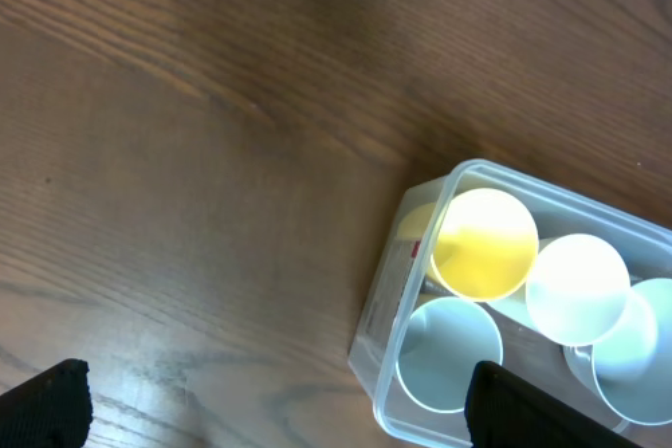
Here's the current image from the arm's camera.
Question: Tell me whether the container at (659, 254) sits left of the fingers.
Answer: Nope.

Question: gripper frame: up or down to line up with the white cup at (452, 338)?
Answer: For pointing at the white cup at (452, 338), the required vertical shift in the end effector's frame is down.

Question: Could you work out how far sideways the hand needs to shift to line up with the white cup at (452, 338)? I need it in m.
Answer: 0.130 m to the right to line up with the white cup at (452, 338).

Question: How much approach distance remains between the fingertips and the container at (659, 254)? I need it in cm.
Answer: That'd be 22.2 cm.

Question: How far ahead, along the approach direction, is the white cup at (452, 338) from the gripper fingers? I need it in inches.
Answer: Close to 7.0 in.

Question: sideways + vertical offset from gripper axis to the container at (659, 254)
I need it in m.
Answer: The in-plane displacement from the gripper axis to the container at (659, 254) amounts to 0.299 m to the right and 0.090 m down.

